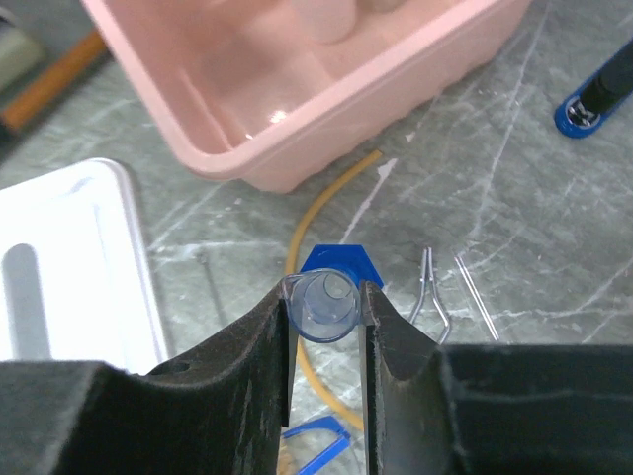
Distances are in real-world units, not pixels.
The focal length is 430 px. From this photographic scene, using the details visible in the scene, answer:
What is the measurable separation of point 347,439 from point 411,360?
0.849ft

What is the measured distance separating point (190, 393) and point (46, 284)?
1.351ft

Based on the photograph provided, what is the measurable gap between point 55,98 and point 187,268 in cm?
22.6

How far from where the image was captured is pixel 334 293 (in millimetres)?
126

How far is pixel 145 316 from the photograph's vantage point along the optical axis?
0.377m

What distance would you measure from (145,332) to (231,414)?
342 millimetres

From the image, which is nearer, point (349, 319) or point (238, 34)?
point (349, 319)

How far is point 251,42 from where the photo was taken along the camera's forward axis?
41.5cm

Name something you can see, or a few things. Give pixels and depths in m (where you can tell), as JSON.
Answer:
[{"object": "tan hose", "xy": [335, 189], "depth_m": 0.378}, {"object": "pink tub", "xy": [366, 94], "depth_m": 0.246}, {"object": "clear tube", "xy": [322, 307]}]

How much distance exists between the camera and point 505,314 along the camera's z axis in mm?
340

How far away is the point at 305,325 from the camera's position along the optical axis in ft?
0.397

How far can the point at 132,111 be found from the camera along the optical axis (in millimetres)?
429

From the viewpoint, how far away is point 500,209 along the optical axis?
0.355 meters

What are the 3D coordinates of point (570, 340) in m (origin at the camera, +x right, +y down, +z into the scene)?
(0.203, 0.083, 0.328)

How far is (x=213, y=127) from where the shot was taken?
357 millimetres

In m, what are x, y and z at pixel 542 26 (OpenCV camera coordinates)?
(0.208, -0.194, 0.376)

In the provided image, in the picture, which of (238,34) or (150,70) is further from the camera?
(238,34)
